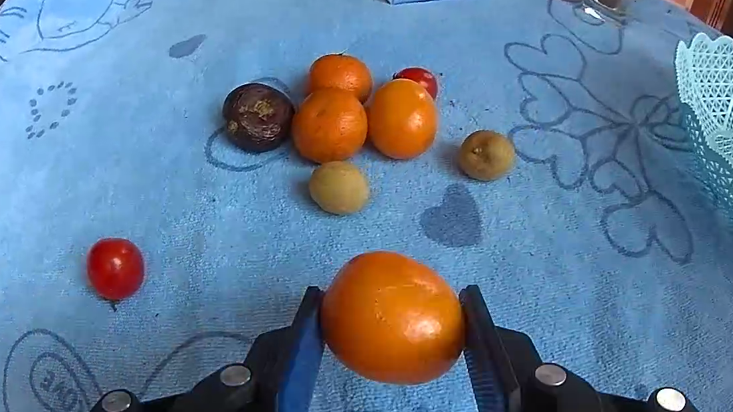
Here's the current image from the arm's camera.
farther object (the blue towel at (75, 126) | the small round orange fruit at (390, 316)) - the blue towel
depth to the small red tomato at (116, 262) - 148 millimetres
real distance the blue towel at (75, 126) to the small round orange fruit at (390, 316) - 271 millimetres
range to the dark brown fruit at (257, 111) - 213 millimetres
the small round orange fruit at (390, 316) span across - 38 millimetres
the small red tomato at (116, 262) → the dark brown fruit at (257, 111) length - 109 millimetres
